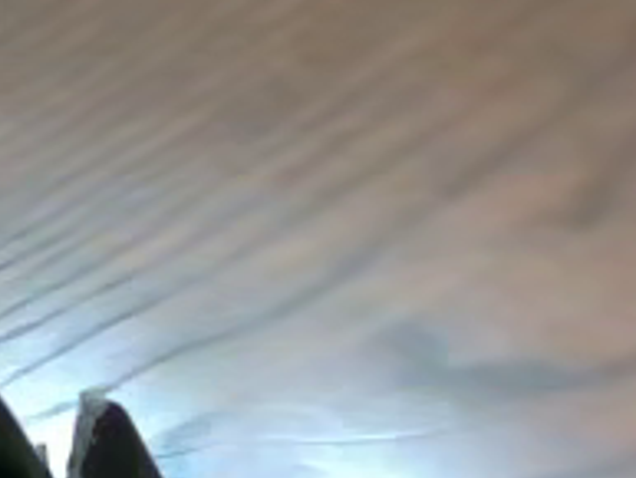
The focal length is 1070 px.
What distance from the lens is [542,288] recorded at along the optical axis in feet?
0.927

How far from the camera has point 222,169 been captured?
263 mm

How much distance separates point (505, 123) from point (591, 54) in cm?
2.4

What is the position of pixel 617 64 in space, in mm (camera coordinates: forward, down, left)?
(272, -41, -67)

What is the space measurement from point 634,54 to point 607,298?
5.8 cm

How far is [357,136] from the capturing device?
0.266m

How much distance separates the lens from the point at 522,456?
293mm

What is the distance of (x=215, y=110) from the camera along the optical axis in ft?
0.850

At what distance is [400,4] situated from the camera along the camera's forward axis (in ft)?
0.853

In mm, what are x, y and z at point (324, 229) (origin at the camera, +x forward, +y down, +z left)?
(271, -3, -1)

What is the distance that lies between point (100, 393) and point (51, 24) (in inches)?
3.70

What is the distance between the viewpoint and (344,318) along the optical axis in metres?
0.277

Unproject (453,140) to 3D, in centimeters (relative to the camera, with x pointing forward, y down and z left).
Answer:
(27.0, -2.4, -3.0)

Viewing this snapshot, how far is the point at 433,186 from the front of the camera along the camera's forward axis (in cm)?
27.2

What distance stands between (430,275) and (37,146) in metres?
0.100

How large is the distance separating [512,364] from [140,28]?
12.2 cm

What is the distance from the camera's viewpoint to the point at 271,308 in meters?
0.274

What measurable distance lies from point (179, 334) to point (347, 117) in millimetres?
67
